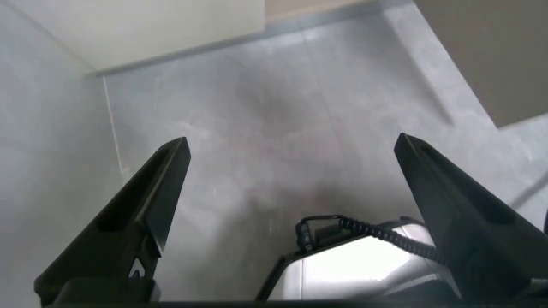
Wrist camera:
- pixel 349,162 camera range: 72 cm
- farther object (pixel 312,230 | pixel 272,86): pixel 272,86
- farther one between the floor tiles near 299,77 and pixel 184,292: the floor tiles near 299,77
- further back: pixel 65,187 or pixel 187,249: pixel 187,249
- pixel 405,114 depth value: 75 cm
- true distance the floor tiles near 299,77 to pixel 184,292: 61 cm
